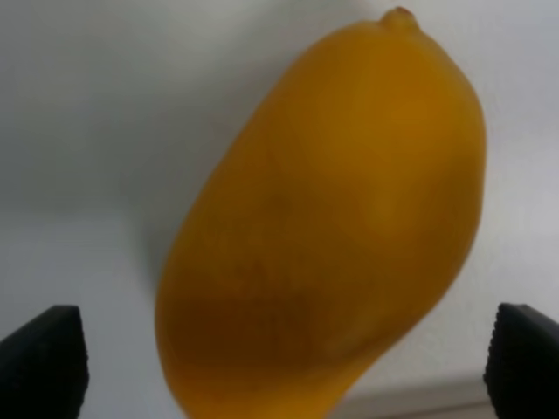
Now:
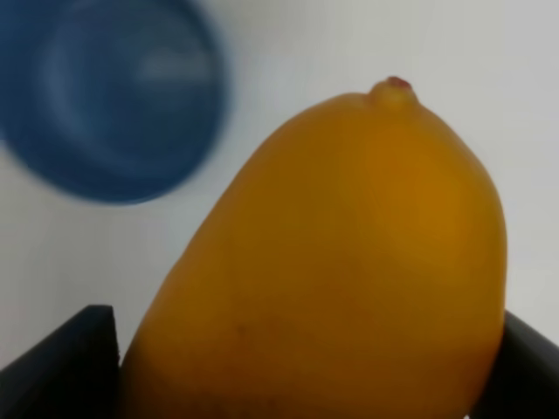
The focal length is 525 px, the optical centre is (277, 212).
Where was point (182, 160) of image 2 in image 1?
out of view
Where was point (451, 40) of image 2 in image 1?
out of view
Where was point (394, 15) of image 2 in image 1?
out of view
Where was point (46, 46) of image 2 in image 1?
out of view
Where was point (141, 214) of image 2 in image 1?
out of view
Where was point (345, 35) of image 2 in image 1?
out of view
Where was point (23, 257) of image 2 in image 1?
out of view
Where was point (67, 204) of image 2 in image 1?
out of view
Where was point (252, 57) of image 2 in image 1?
out of view
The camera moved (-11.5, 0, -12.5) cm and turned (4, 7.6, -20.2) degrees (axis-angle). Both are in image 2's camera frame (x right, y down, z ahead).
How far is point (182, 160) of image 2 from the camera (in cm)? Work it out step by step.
Match in image 1: out of view, so can't triangulate
Estimated depth ≈ 28.7 cm
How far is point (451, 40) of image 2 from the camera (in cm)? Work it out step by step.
Match in image 1: out of view, so can't triangulate
Estimated depth ≈ 27.2 cm
